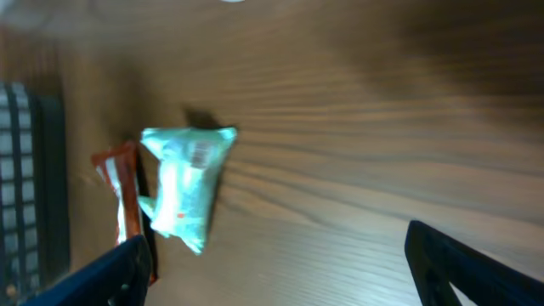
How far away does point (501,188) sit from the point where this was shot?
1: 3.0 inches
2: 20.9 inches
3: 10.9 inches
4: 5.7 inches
4
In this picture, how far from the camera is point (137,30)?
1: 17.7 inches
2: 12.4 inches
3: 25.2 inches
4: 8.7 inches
2
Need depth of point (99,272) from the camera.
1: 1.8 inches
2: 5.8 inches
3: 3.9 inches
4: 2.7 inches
4
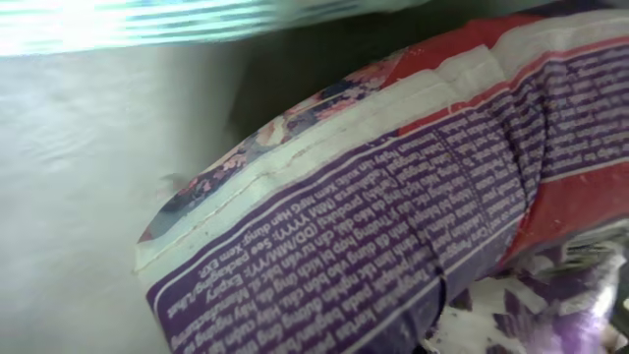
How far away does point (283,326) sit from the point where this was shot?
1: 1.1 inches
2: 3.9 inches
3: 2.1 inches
3
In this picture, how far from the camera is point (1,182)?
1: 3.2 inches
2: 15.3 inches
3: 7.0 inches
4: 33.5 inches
1
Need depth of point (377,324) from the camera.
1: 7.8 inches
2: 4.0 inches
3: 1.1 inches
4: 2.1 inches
4
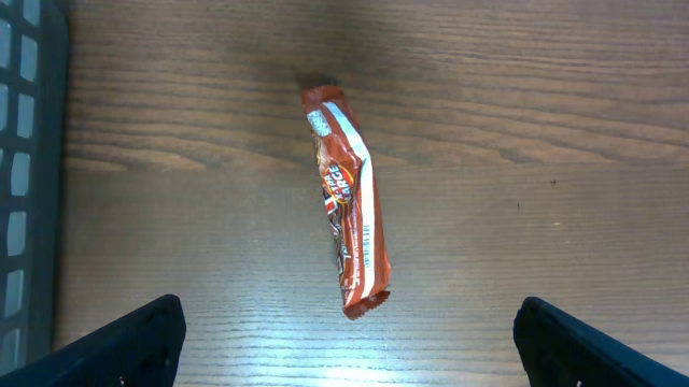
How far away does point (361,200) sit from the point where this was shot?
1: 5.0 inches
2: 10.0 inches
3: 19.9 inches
2
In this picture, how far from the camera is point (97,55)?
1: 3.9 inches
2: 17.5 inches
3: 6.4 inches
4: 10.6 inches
4
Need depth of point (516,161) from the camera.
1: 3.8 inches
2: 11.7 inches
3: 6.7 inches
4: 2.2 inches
2
